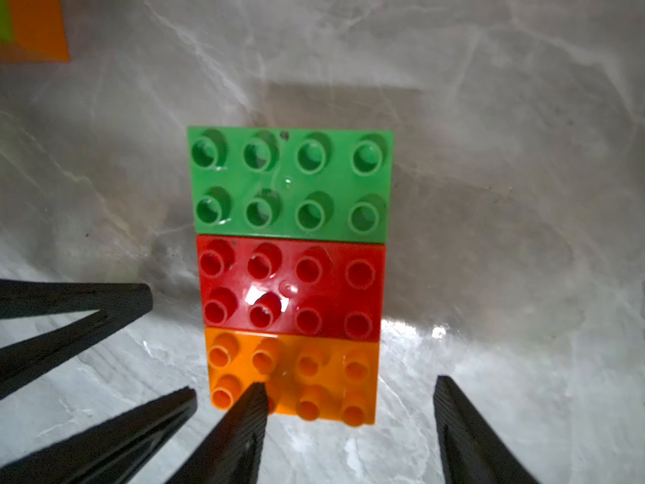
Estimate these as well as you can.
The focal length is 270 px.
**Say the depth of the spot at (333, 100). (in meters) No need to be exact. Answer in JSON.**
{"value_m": 0.11}

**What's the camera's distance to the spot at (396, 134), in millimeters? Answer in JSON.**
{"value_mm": 112}

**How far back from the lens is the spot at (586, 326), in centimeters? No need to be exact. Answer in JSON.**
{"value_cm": 11}

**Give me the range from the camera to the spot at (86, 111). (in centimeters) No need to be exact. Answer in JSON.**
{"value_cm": 14}

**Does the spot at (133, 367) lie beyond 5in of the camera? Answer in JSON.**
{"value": true}

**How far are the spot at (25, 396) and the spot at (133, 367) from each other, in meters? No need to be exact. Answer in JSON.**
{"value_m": 0.08}

